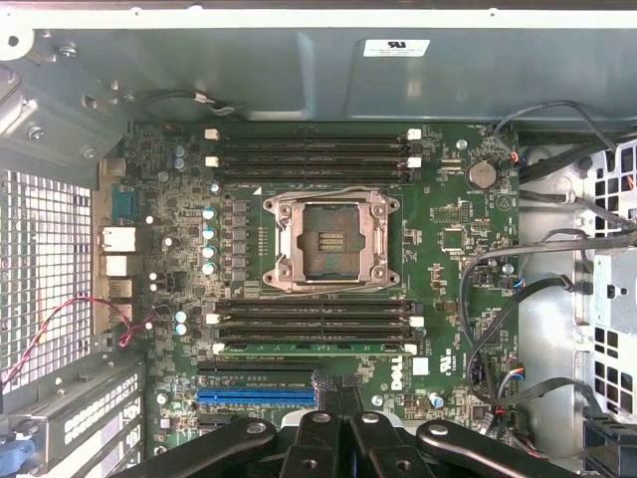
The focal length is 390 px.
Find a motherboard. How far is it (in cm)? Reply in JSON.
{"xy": [300, 253], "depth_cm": 29.3}
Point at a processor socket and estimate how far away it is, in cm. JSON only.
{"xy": [330, 231], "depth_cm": 29.9}
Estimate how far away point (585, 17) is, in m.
0.153
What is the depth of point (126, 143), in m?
0.303
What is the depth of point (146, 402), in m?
0.303
